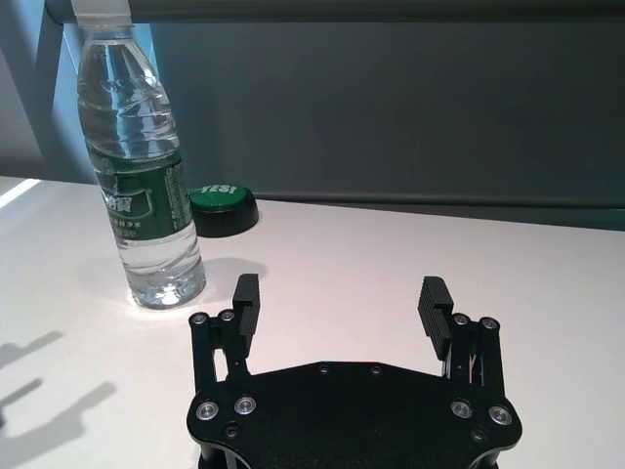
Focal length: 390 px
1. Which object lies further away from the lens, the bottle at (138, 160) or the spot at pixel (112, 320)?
the spot at pixel (112, 320)
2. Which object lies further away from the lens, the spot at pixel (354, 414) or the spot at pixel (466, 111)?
the spot at pixel (466, 111)
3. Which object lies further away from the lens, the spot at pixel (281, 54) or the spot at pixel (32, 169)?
the spot at pixel (281, 54)
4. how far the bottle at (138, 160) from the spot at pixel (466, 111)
0.800 m
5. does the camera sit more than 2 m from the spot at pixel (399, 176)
no
